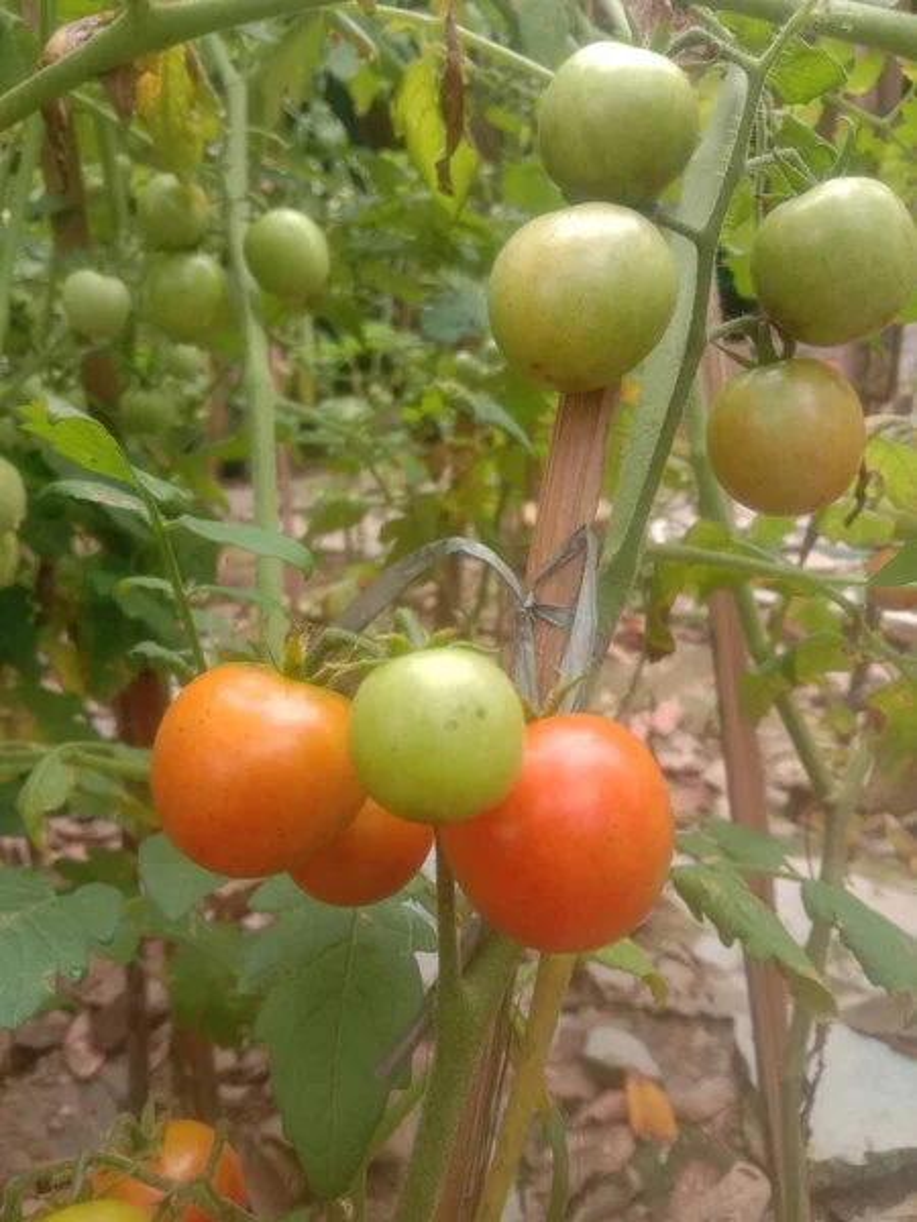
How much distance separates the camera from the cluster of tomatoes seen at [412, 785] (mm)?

Roughly 375 mm from the viewpoint.

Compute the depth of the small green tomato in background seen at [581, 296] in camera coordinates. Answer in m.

The camera is 0.416 m from the small green tomato in background seen at [581, 296].

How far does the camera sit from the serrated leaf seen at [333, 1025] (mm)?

507 mm, roughly.

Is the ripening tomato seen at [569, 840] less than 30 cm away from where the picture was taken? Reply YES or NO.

NO

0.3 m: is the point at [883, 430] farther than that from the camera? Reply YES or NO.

YES

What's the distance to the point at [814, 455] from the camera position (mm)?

470 mm.

